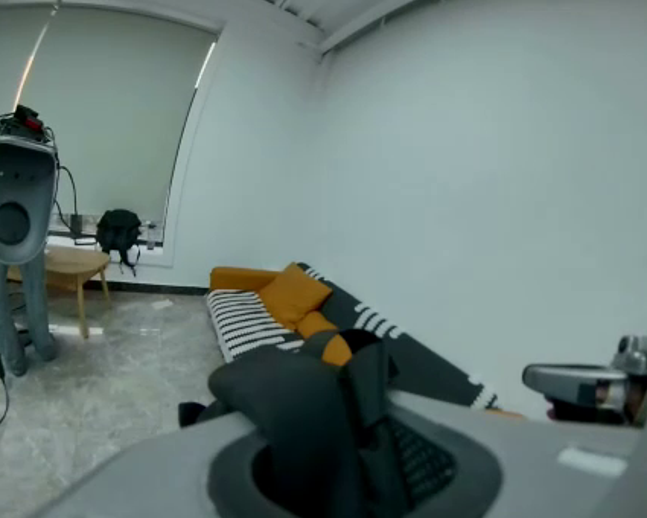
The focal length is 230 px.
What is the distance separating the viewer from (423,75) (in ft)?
3.541

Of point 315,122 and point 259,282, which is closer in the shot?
point 259,282

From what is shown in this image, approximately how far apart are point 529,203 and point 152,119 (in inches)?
101.86

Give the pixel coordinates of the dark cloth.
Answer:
(315, 428)

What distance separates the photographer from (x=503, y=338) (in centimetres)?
65.3

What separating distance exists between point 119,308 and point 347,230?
185.7 cm

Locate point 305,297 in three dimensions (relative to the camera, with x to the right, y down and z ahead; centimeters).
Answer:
(-11.2, 23.7, 139.0)

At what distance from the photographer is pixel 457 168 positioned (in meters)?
0.899

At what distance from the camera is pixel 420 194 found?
1043 millimetres

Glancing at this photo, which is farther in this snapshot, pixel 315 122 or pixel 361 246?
pixel 315 122

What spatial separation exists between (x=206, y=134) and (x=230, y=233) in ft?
2.973

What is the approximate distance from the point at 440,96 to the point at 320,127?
1160 mm

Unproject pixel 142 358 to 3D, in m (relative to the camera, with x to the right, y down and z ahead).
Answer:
(-1.120, 0.587, 1.133)

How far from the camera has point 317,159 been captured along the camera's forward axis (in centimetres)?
187.0

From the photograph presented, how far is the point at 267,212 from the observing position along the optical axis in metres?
2.197

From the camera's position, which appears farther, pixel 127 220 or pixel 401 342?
pixel 127 220

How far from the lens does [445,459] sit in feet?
0.178

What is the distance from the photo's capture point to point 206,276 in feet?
6.917
